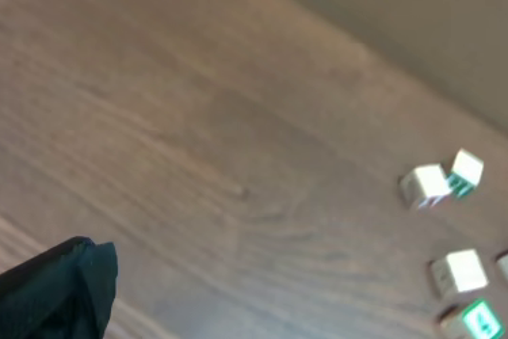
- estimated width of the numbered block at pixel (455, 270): 4.3 cm
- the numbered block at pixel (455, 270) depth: 36.6 cm
